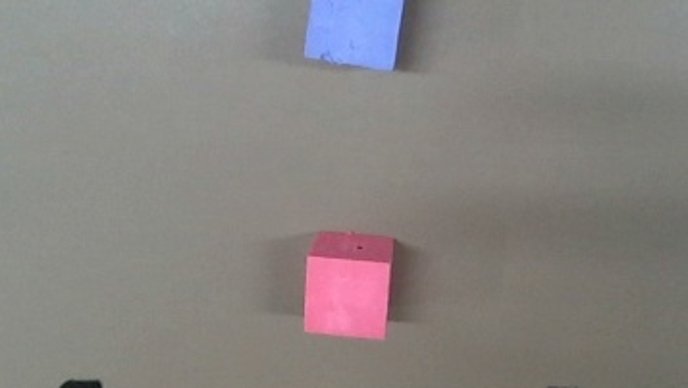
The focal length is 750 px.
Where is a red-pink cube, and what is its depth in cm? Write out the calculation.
Position in the image: (349, 286)
Edge pixels: (344, 336), (351, 233)
Apparent size = sqrt((351 - 344)^2 + (336 - 233)^2) = 103 px
Actual size: about 7.8 cm
Depth = focal length * actual size / apparent size = 750 * 7.8 / 103 = 56.8 cm
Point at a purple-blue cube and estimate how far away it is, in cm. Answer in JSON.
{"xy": [357, 22], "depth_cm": 50.2}
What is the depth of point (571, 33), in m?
0.553
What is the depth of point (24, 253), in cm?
60.9
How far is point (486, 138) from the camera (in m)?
0.571
